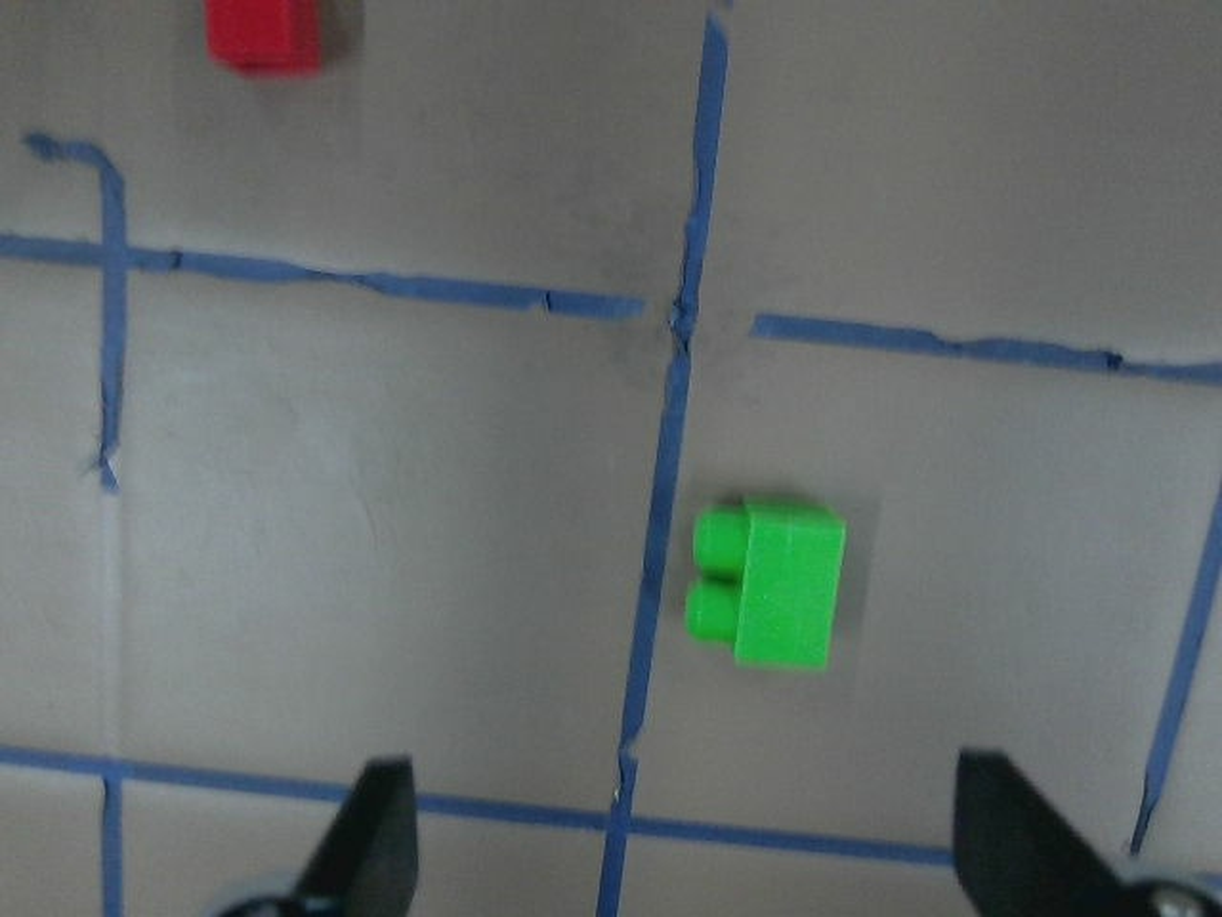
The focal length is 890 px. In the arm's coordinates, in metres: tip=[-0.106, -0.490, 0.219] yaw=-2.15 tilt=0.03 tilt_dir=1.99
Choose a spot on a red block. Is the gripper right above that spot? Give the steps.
Red block: at (256, 37)
Spot straight below the gripper: (650, 519)
Gap right in the picture ≈ -0.141 m
Gap up in the picture ≈ 0.192 m
Picture right, in the arm's axes = (cos(yaw), sin(yaw)) = (cos(-2.15), sin(-2.15)) = (-0.547, -0.837)
Picture up, in the arm's axes = (-sin(yaw), cos(yaw)) = (0.837, -0.547)
Move = gap right × picture right + gap up × picture up = -0.141 × (-0.547, -0.837) + 0.192 × (0.837, -0.547) = (0.238, 0.013) m
Goal = tip + move = (-0.106, -0.490) + (0.238, 0.013) = (0.132, -0.477) m
Length of the move = √(0.238² + 0.013²) = 0.238 m
Lined up (within 0.02 m)? 0.238 ≥ 0.02, so no
